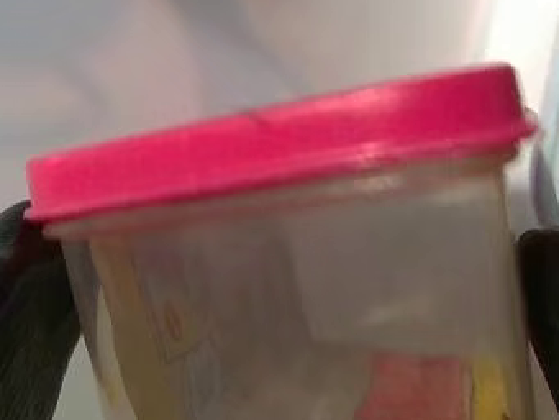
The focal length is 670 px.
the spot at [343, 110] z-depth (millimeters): 68
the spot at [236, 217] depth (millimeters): 79
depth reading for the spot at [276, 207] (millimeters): 77
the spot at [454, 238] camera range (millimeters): 80
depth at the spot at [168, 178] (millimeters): 73
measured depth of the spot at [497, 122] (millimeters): 68
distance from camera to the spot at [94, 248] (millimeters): 82
